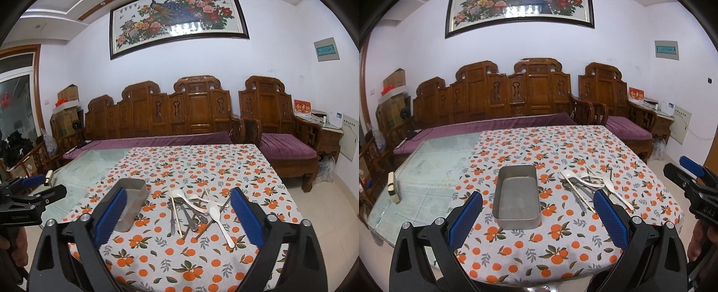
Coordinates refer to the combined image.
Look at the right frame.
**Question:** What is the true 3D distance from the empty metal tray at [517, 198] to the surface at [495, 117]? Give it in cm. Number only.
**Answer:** 122.3

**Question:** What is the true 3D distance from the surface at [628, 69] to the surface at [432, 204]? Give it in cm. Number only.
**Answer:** 224.3

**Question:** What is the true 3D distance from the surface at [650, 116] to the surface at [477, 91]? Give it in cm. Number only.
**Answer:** 190.9

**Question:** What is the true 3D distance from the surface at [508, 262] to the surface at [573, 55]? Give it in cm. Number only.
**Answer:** 176.4

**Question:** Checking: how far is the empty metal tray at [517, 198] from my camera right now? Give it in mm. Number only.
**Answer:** 406

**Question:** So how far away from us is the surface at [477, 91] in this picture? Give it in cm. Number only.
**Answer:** 132.7

